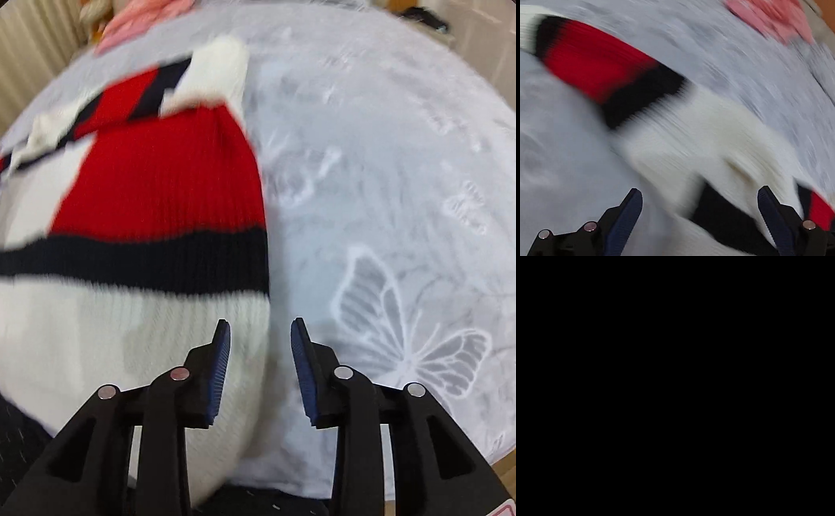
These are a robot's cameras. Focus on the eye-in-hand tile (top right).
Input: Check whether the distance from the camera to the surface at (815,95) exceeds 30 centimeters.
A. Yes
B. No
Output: A
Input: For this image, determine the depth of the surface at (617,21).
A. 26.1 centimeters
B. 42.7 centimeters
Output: A
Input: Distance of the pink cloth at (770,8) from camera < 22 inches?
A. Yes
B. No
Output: B
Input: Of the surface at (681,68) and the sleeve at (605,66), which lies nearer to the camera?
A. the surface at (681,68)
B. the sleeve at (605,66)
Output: B
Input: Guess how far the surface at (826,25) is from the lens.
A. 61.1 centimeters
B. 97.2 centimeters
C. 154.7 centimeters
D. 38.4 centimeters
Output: B
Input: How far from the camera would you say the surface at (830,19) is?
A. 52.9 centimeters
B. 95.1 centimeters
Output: B
